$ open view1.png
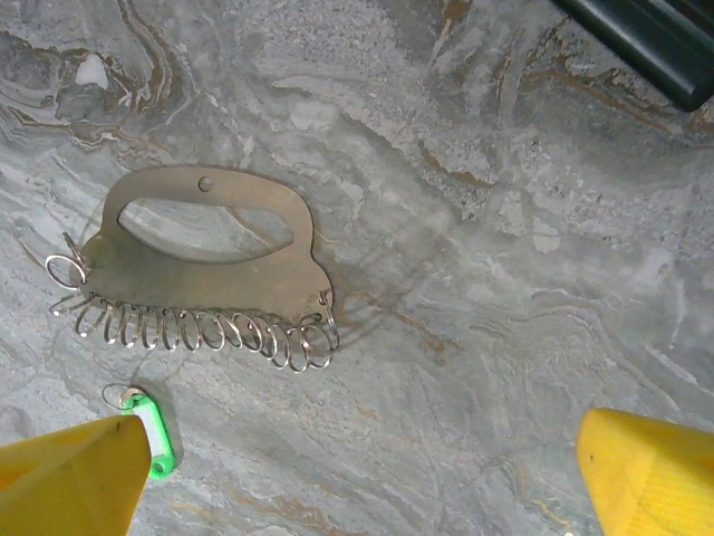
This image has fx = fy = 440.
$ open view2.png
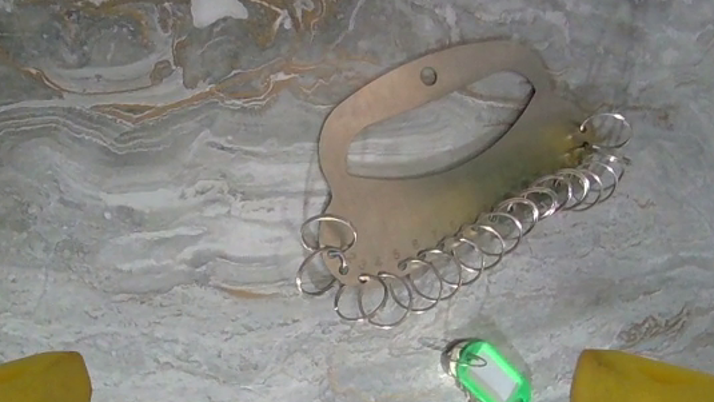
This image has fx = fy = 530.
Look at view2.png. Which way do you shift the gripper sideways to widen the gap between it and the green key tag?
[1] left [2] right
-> [1]
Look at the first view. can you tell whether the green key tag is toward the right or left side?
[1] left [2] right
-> [1]
